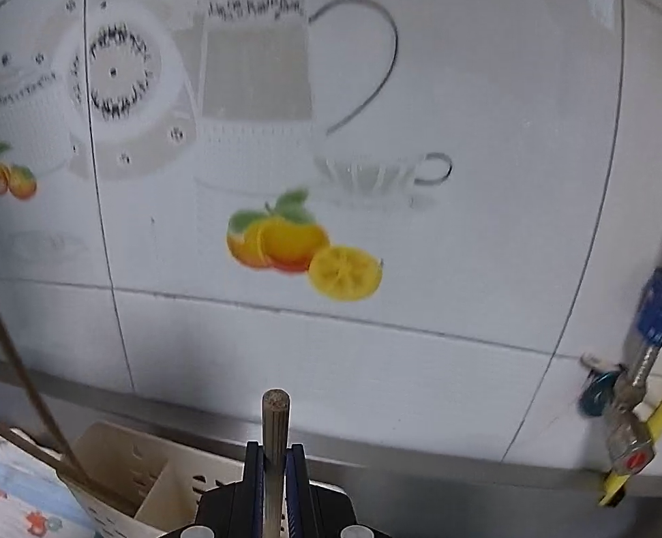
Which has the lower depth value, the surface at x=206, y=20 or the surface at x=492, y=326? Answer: surface at x=206, y=20
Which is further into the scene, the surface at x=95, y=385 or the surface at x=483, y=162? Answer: surface at x=95, y=385
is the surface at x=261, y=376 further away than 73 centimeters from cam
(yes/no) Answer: no
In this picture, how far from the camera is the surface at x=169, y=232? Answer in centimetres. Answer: 26.9
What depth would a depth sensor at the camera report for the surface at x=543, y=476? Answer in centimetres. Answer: 29.5
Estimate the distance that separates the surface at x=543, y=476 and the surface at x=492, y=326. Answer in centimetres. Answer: 15.7
